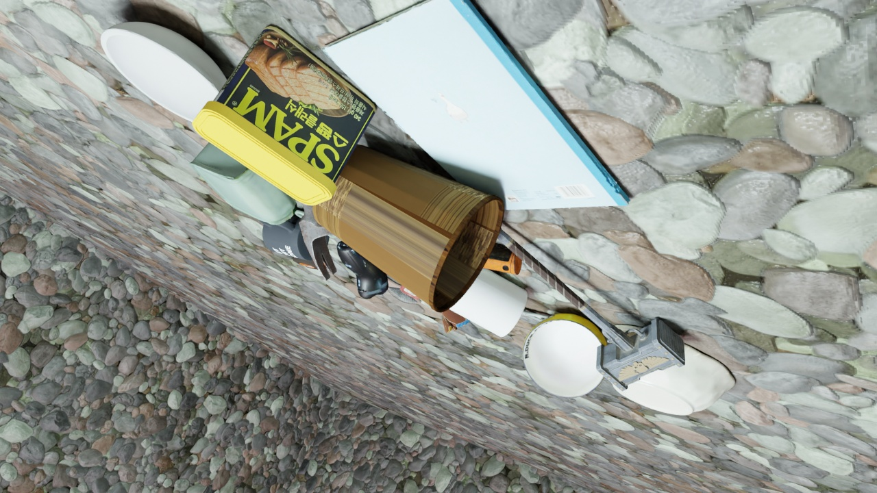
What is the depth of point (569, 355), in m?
0.852
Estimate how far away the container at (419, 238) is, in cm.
66.6
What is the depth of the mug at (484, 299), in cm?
88.3
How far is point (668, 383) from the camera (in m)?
0.852
